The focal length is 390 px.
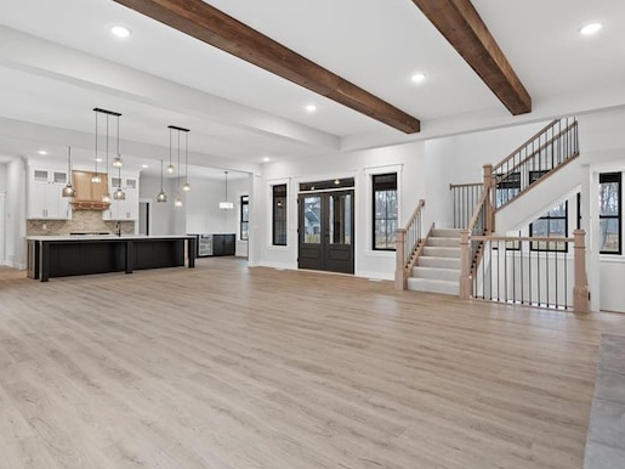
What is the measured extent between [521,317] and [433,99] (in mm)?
3065

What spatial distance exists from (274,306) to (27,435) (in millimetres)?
3460

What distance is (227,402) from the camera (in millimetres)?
2407

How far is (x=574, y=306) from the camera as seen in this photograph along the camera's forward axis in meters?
5.02

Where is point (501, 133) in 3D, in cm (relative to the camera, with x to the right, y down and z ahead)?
(435, -234, 910)

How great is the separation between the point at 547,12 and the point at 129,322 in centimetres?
505

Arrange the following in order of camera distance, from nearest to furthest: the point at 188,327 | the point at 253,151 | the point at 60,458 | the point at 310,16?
the point at 60,458 < the point at 310,16 < the point at 188,327 < the point at 253,151

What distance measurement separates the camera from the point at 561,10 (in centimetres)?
327

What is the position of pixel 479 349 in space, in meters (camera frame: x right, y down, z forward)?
(1.47, 1.01, 3.50)

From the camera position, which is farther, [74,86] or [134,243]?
[134,243]

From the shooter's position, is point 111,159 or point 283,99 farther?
point 111,159

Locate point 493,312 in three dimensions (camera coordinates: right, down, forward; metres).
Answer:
(2.27, 0.98, 4.99)

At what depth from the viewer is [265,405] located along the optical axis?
2377 mm

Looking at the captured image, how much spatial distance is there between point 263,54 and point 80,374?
3.11 meters

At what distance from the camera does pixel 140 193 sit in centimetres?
1318

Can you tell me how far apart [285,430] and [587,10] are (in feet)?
12.9

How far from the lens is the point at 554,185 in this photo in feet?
22.7

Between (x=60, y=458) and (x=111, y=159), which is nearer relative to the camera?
(x=60, y=458)

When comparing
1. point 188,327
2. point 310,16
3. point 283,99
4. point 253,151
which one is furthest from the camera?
point 253,151

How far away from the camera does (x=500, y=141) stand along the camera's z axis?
909 cm

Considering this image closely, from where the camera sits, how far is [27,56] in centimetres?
361

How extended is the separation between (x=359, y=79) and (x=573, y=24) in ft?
7.13

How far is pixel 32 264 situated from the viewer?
822 centimetres
